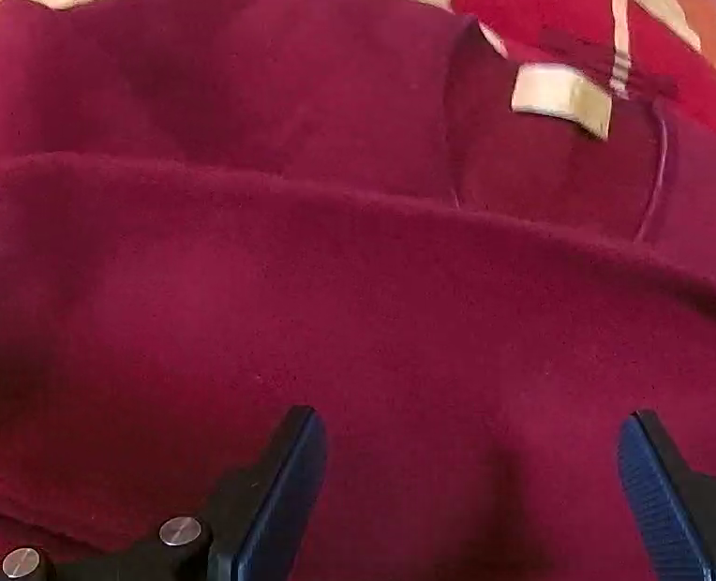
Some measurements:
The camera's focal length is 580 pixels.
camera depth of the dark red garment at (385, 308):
15.8 cm
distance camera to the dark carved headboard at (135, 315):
Not in the image
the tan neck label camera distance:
20.0 cm
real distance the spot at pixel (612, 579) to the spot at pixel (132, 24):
23.6 cm
